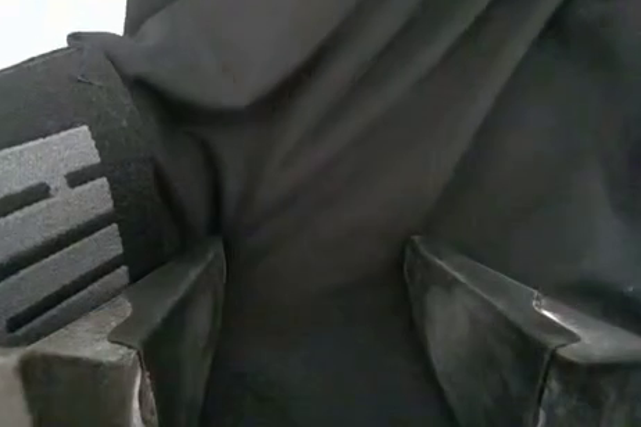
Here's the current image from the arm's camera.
[request] How far is the fingertip position from the dark garment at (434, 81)? Answer in a sentence.
[reply] The distance from the fingertips to the dark garment is 5.4 cm.
